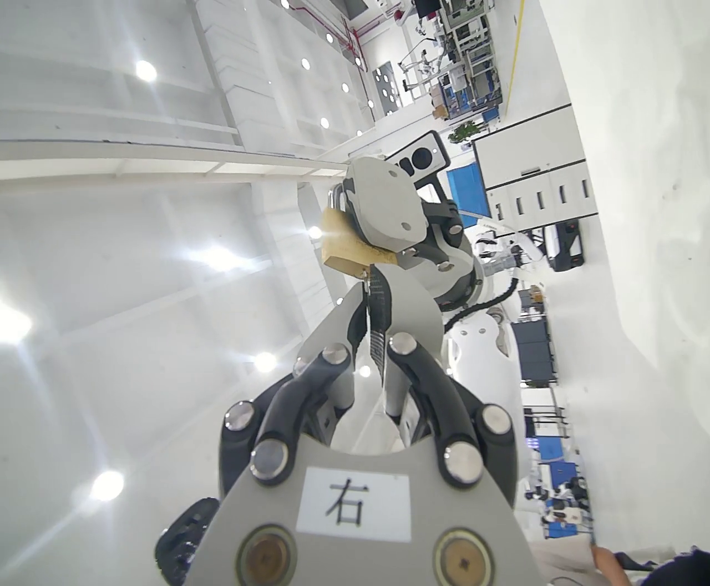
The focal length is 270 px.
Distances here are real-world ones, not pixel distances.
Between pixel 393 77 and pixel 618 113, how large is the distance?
28.508 feet

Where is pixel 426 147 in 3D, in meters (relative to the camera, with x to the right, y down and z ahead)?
(0.060, -0.115, 0.234)

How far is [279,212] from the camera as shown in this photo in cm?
493.4

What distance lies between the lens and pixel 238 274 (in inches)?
174.40

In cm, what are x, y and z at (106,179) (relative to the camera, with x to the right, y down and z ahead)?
(-316.3, -121.5, 304.9)

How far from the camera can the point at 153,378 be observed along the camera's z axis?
3266 millimetres

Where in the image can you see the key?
(366, 281)

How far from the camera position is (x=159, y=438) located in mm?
3183

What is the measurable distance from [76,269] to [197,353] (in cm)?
179.3

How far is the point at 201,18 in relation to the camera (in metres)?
4.13

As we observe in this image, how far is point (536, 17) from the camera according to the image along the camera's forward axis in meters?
2.44

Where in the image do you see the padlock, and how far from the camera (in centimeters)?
[345, 248], 14.2 centimeters

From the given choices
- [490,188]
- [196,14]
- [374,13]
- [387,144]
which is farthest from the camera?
[374,13]

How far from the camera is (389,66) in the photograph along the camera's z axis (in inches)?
283.33

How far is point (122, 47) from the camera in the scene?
345.8 centimetres

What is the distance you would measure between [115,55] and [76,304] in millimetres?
3608

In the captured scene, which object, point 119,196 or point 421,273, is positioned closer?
point 421,273

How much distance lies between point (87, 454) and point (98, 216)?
2.80 meters

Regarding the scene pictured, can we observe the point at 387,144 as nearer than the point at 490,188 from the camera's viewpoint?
No
